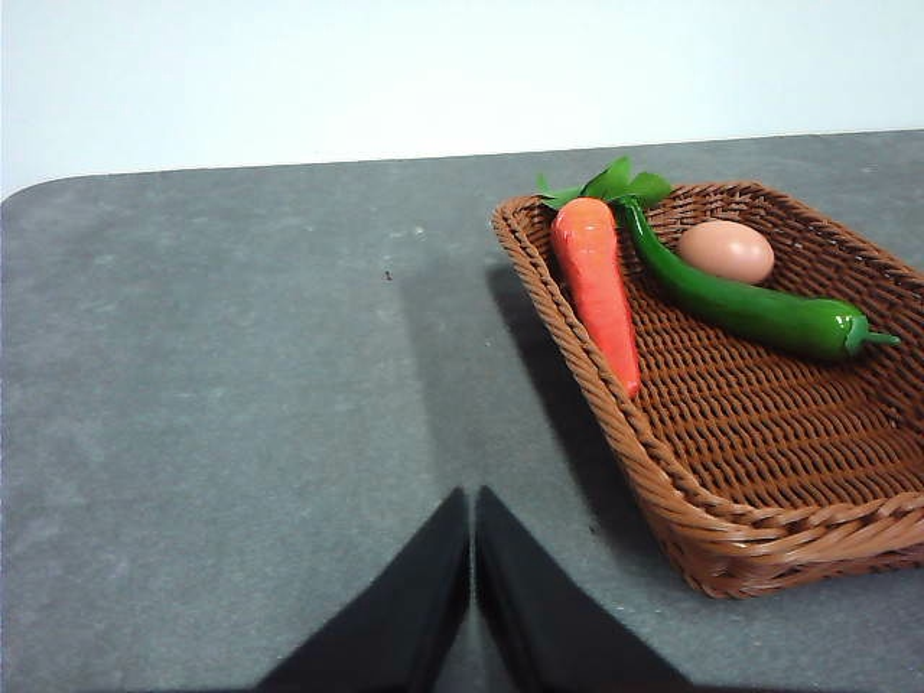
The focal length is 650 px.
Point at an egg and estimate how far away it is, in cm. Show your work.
Location: (725, 251)
Edges: (682, 234), (774, 265)
Size in the image = √((774 − 682)² + (265 − 234)²) = 97 px
True size ≈ 5.8 cm
Distance = focal length × true size / size in the image = 650 × 5.8 / 97 = 38.9 cm
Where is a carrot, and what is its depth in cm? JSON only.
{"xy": [598, 283], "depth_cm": 35.9}
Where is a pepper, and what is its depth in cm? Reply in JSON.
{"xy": [744, 305], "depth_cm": 36.4}
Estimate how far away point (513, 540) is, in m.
0.097
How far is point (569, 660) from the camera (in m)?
0.070
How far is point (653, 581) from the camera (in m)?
0.254
